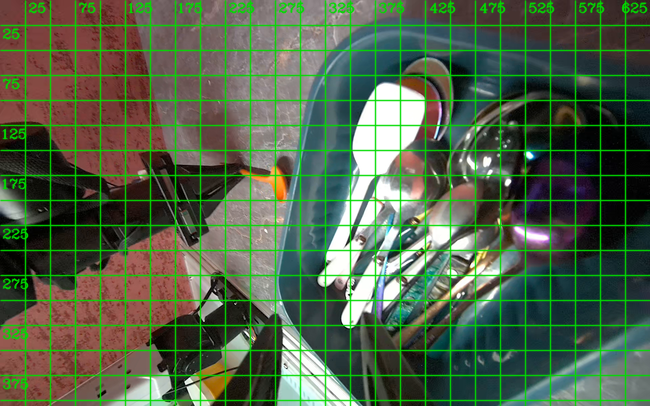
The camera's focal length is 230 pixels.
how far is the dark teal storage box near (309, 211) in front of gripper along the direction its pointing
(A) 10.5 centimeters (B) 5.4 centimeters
(A) 10.5 centimeters
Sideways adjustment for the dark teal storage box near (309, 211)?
Left by 1.1 centimeters.
